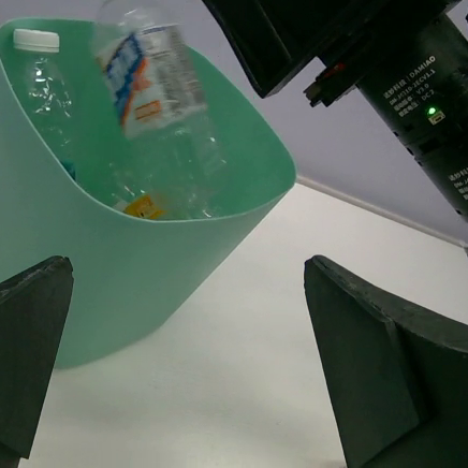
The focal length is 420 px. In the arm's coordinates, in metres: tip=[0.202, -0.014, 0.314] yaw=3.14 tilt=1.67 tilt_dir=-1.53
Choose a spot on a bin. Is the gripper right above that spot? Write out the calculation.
Bin: at (139, 268)
Going straight down, the gripper lands: below the picture
Error right in the picture: about 0.009 m
Error up in the picture: about 0.074 m
Picture right, in the arm's axes = (cos(yaw), sin(yaw)) = (cos(3.14), sin(3.14)) = (-1.000, 0.002)
Picture up, in the arm's axes = (-sin(yaw), cos(yaw)) = (-0.002, -1.000)
Move = error right * picture right + error up * picture up = 0.009 * (-1.000, 0.002) + 0.074 * (-0.002, -1.000) = (-0.009, -0.074) m
Target = tip + move = (0.202, -0.014) + (-0.009, -0.074) = (0.193, -0.088) m
Distance to move = sqrt((-0.009)^2 + (-0.074)^2) = 0.075 m
Lined up (within 0.02 m)? 0.075 >= 0.02, so no
